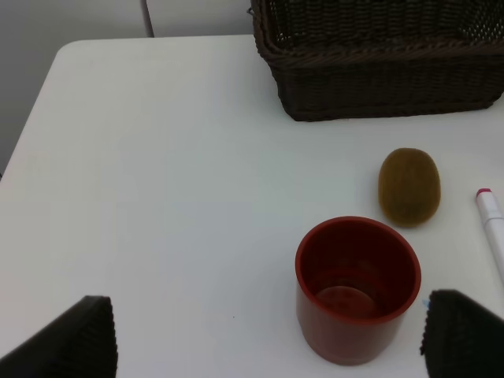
<question>In the real world, how wide is the brown kiwi seen at (410,184)?</question>
<answer>0.054 m</answer>
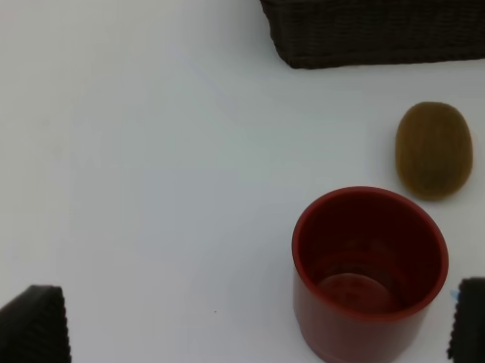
<question>In the real world, how wide is the kiwi seen at (432,142)?</question>
<answer>0.054 m</answer>
